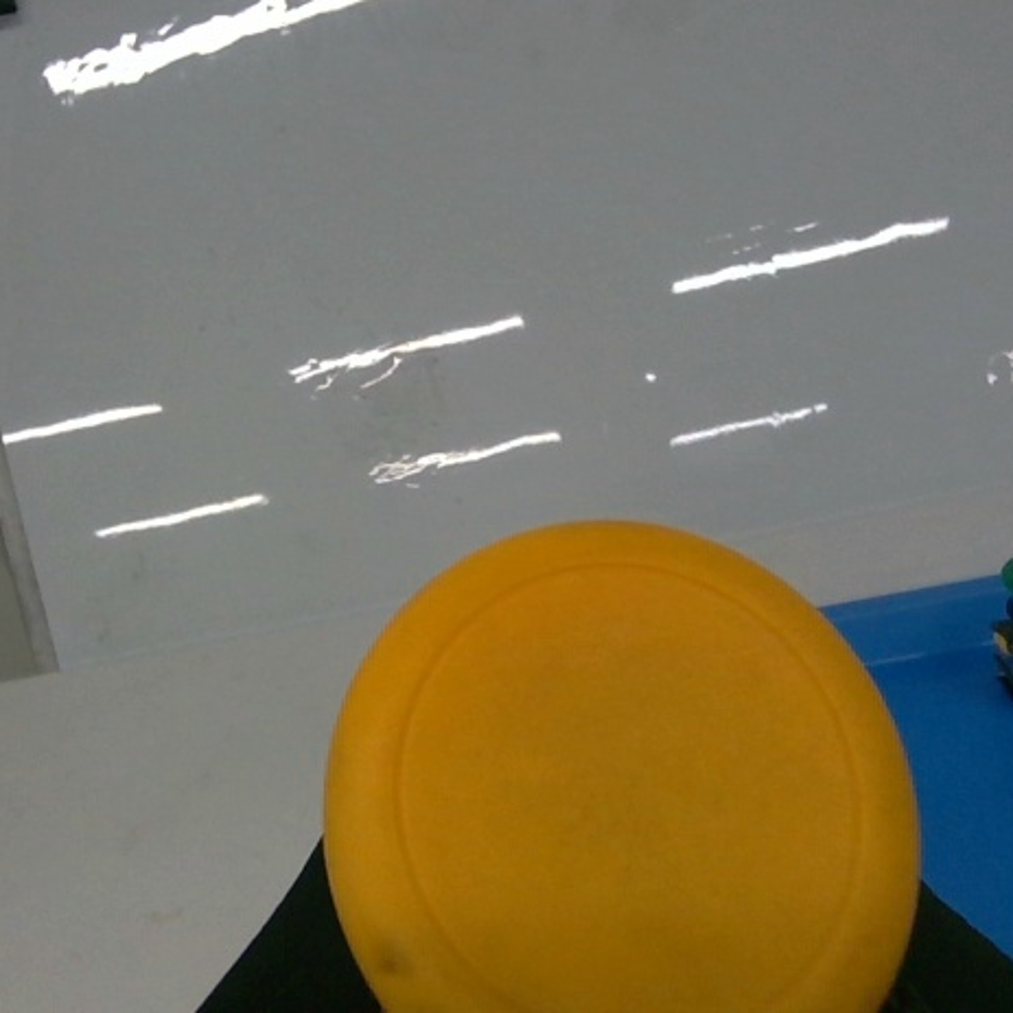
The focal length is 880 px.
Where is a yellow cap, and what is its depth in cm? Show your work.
Pixel: (622, 777)
Edge pixels: (329, 767), (906, 767)
Size in pixels = 906 − 329 = 577 px
Actual size ≈ 4.4 cm
Depth = focal length × actual size ÷ size in pixels = 880 × 4.4 ÷ 577 = 6.7 cm
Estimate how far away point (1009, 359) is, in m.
0.635
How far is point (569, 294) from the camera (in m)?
0.669
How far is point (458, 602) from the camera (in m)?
0.070
